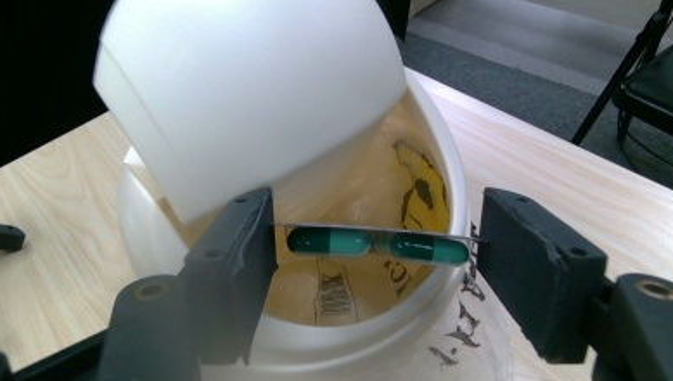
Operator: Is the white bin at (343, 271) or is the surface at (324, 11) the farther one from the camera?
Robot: white bin at (343, 271)
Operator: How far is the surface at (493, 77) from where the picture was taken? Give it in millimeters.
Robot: 1493
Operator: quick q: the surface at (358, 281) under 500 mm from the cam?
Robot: Yes.
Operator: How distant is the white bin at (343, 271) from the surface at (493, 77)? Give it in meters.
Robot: 1.463
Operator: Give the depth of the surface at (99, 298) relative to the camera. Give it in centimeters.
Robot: 29.0
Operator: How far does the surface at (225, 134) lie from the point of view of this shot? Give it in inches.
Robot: 3.8
